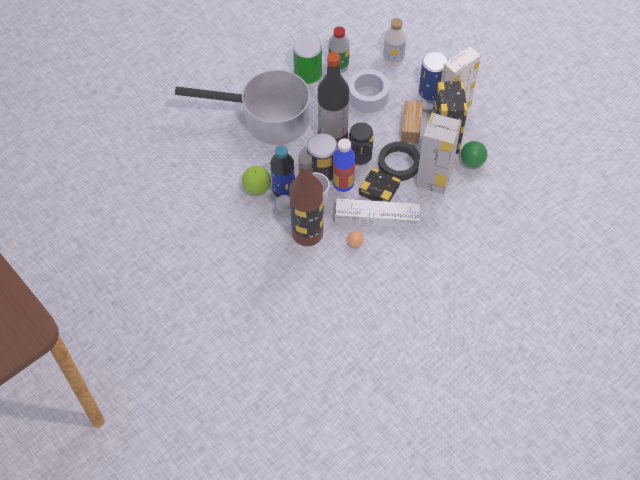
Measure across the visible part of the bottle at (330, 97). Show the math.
Actual size ≈ 7.1 cm
Edges: (318, 97), (348, 97)
Apparent size = 348 - 318 = 30 px
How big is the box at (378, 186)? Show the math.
Actual size ≈ 7.7 cm
Edges: (365, 180), (393, 194)
Apparent size = √((393 - 365)² + (194 - 180)²) = 31 px
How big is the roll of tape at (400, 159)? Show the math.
Actual size ≈ 10.4 cm
Edges: (381, 150), (417, 168)
Apparent size = √((417 - 381)² + (168 - 150)²) = 40 px
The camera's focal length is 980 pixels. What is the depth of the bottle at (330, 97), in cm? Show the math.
Depth = focal length × actual size / apparent size = 980 × 7.1 / 30 = 231.9 cm
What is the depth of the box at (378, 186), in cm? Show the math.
Depth = focal length × actual size / apparent size = 980 × 7.7 / 31 = 243.4 cm
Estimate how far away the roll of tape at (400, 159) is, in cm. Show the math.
Depth = focal length × actual size / apparent size = 980 × 10.4 / 40 = 254.8 cm
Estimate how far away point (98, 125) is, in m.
2.529
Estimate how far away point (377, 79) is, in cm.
255.8
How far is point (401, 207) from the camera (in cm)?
235.1
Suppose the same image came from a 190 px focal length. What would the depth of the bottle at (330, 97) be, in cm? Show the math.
Depth = focal length × actual size / apparent size = 190 × 7.1 / 30 = 45.0 cm
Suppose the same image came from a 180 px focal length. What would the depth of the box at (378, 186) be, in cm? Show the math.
Depth = focal length × actual size / apparent size = 180 × 7.7 / 31 = 44.7 cm
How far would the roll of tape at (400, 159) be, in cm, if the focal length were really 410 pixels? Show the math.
Depth = focal length × actual size / apparent size = 410 × 10.4 / 40 = 106.6 cm
